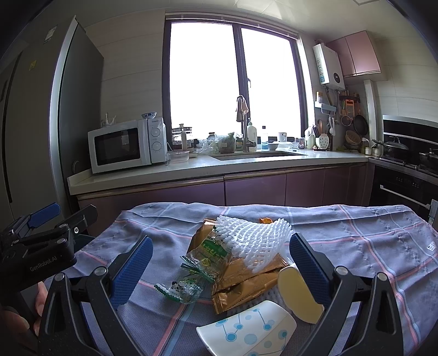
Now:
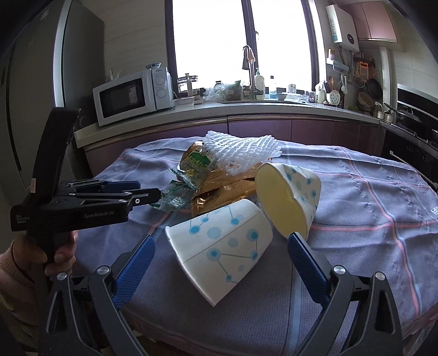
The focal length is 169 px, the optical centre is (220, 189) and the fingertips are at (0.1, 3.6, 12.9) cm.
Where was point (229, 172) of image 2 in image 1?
[250, 269]
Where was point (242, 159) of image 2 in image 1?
[263, 256]
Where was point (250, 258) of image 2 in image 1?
[281, 349]
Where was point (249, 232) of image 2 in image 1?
[280, 333]
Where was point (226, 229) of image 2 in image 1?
[261, 335]
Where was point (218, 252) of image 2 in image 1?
[257, 354]
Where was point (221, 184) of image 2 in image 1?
[241, 279]
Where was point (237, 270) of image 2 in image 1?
out of view
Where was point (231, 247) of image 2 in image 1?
[266, 348]
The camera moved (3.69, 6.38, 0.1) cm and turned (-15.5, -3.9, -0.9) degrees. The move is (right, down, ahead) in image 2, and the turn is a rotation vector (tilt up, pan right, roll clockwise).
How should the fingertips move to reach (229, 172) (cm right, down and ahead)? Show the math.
Match in image 1: (250, 269)
Lens distortion: too large to triangulate
Depth by eye ≈ 20.0 cm
Right of the camera = (x - centre x) · depth / focal length = (229 - 220) · 20.0 / 169 = 1.1 cm
Down from the camera = (y - centre y) · depth / focal length = (172 - 189) · 20.0 / 169 = -2.0 cm
Offset = (right, down, depth) - fingertips = (1.1, -2.0, 20.0) - (0.1, 3.6, 12.9) = (1.0, -5.6, 7.1) cm
Between the fingers? no
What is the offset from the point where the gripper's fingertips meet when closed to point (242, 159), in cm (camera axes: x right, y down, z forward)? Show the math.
Match in image 1: (263, 256)
Lens distortion: too large to triangulate
Depth by eye ≈ 19.4 cm
Right of the camera = (x - centre x) · depth / focal length = (242 - 220) · 19.4 / 169 = 2.5 cm
Down from the camera = (y - centre y) · depth / focal length = (159 - 189) · 19.4 / 169 = -3.4 cm
Offset = (right, down, depth) - fingertips = (2.5, -3.4, 19.4) - (0.1, 3.6, 12.9) = (2.4, -7.0, 6.5) cm
Between the fingers? no
